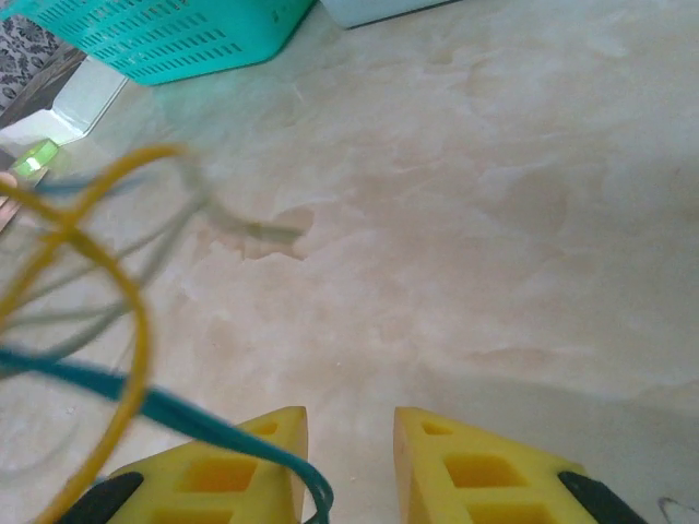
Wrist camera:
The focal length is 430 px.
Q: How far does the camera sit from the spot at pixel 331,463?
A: Approximately 123 millimetres.
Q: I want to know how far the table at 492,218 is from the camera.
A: Approximately 138 millimetres.
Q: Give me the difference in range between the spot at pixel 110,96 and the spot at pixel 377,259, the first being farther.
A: Approximately 281 millimetres.
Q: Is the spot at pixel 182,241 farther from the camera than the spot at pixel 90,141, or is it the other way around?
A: The spot at pixel 90,141.
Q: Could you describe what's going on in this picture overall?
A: Two yellow gripper jaws point over a mostly empty, beige marbled surface. Blurry loops of yellow, teal and pale wire hang across the left side. Part of a perforated basket and a few other partly visible items sit along the top and left edges.
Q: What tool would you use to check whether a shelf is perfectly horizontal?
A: A spirit level
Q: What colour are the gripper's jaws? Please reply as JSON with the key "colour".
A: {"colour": "yellow"}
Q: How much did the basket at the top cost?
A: The photo can't tell me that.
